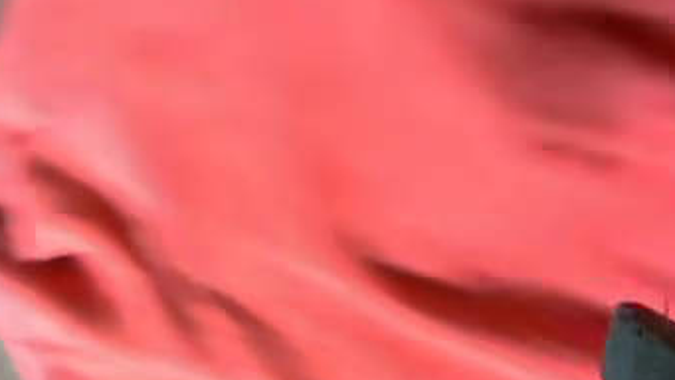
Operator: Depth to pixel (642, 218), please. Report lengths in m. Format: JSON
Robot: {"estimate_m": 0.174}
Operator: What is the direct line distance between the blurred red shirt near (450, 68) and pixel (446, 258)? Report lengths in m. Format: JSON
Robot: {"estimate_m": 0.058}
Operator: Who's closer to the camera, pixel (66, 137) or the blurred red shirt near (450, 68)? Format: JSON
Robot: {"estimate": "blurred red shirt near (450, 68)"}
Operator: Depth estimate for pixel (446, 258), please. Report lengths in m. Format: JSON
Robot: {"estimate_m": 0.196}
